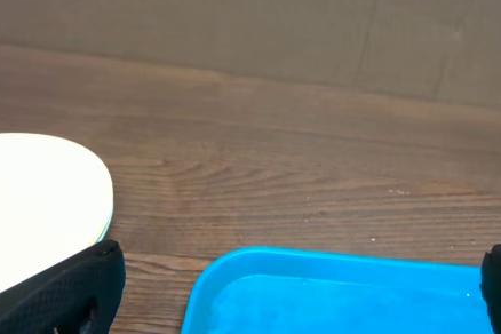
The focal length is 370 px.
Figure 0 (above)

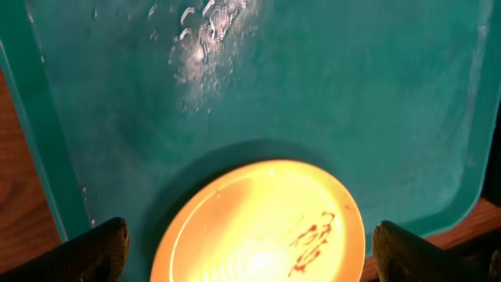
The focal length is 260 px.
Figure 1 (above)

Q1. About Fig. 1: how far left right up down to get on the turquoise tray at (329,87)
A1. Move 6.5 cm right and 2.0 cm up.

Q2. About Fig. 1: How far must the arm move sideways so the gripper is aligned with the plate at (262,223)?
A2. I'd say 1.0 cm right.

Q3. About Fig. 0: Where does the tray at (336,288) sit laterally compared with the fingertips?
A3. My estimate is 2.5 cm right.

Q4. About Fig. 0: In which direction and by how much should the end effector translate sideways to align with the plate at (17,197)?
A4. Just about 22.4 cm left.

